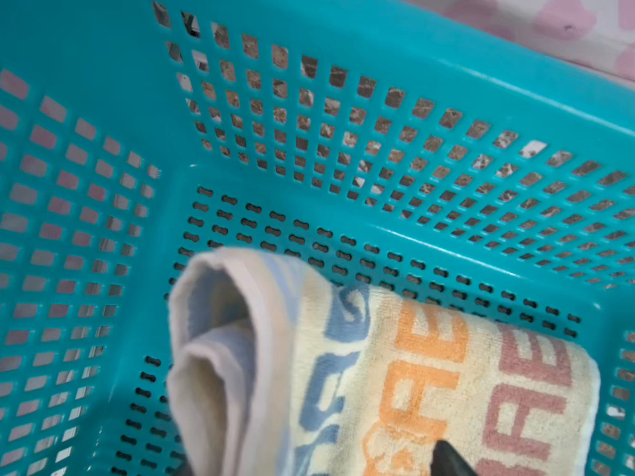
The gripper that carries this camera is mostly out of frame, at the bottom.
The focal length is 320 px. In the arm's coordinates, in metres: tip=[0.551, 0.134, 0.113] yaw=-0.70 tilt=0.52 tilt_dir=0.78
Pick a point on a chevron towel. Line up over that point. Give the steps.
Chevron towel: at (322, 381)
Spot straight below the gripper: (311, 401)
Gap right in the picture ≈ 0.006 m
Gap up in the picture ≈ 0.007 m
Picture right, in the arm's axes = (cos(yaw), sin(yaw)) = (cos(-0.70), sin(-0.70)) = (0.765, -0.644)
Picture up, in the arm's axes = (-sin(yaw), cos(yaw)) = (0.644, 0.765)
Move = gap right * picture right + gap up * picture up = 0.006 * (0.765, -0.644) + 0.007 * (0.644, 0.765) = (0.009, 0.001) m
Goal = tip + move = (0.551, 0.134) + (0.009, 0.001) = (0.560, 0.135) m
Length of the move = sqrt(0.009^2 + 0.001^2) = 0.009 m
Lined up already (within 0.02 m)? 0.009 < 0.02, so yes
